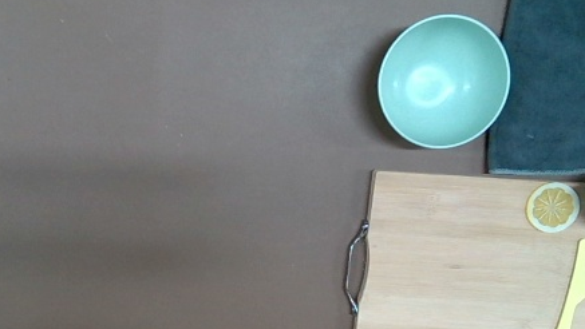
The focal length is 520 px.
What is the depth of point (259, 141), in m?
0.590
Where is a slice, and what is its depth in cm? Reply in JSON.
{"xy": [553, 203], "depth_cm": 58.1}
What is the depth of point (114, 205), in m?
0.609
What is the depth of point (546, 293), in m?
0.605
